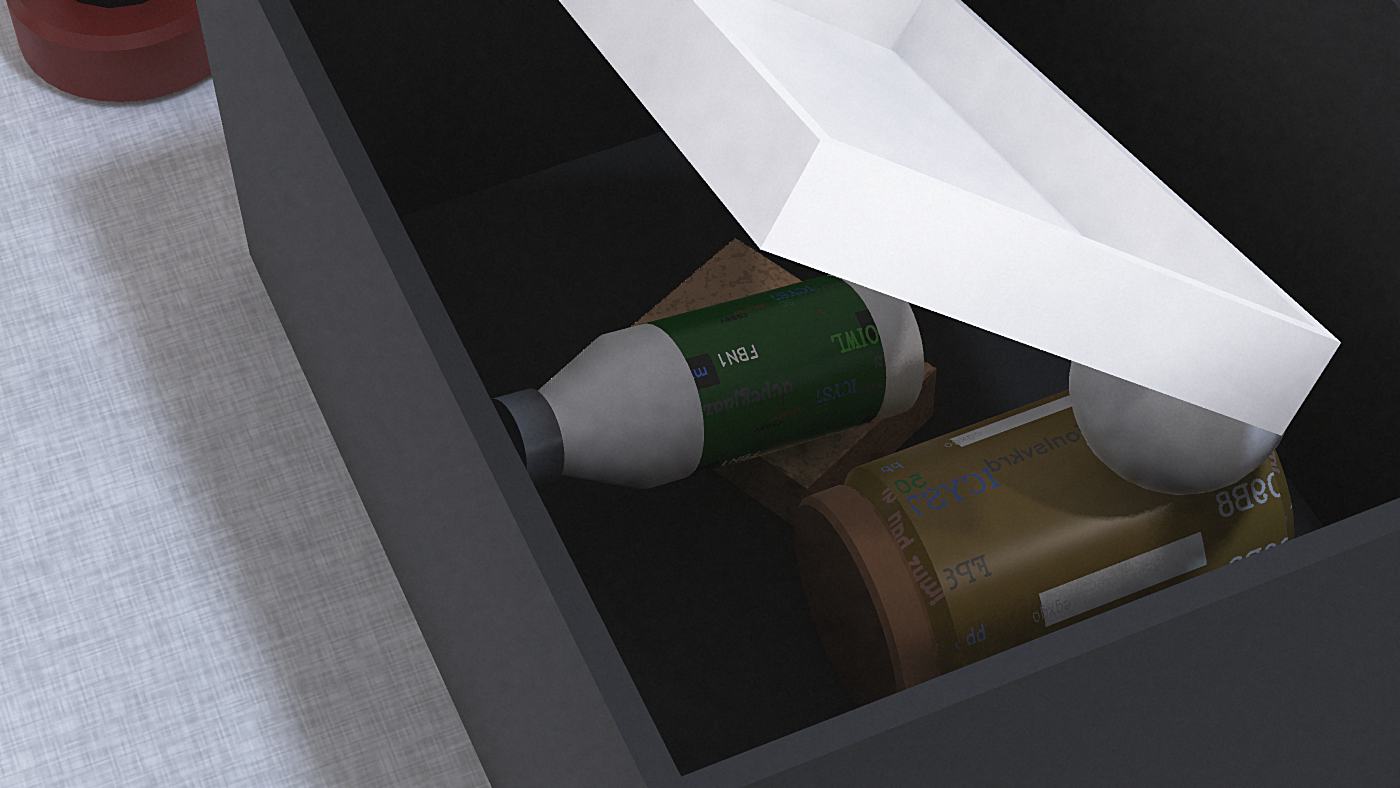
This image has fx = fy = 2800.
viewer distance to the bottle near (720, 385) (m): 0.871
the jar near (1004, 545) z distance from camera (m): 0.840
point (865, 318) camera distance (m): 0.899
